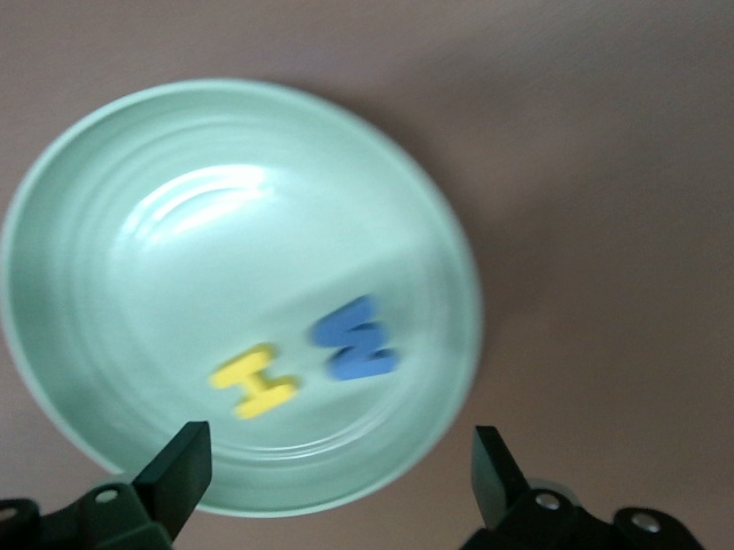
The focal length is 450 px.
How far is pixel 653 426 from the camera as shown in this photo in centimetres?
23.3

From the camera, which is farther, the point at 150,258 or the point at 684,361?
the point at 684,361

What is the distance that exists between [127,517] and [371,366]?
125mm

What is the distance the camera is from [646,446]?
0.24 metres

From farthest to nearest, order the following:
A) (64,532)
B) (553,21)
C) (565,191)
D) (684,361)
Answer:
(684,361) → (565,191) → (553,21) → (64,532)

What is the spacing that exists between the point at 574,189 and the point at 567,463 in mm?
149

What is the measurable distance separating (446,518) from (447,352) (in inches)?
4.69

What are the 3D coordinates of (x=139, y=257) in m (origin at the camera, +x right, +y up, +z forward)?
(-0.104, 0.010, 0.199)

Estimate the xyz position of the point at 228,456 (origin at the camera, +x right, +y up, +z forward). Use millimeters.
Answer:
(-73, -92, 229)

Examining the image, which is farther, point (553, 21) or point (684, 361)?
point (684, 361)

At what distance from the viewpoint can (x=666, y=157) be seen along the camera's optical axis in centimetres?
18.9

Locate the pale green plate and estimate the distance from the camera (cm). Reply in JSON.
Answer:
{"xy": [229, 229], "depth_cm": 19.5}

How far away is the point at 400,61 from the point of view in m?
0.18

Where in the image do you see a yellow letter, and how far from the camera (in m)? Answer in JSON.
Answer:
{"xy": [255, 382], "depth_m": 0.212}

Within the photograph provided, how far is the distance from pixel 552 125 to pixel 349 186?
8.8cm

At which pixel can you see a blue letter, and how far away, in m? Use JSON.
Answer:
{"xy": [357, 340], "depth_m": 0.203}

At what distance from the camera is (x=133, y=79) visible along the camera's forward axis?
0.590 feet

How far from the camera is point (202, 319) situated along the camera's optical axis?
0.683 feet

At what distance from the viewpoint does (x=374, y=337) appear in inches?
7.98

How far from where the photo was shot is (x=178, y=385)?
219 millimetres
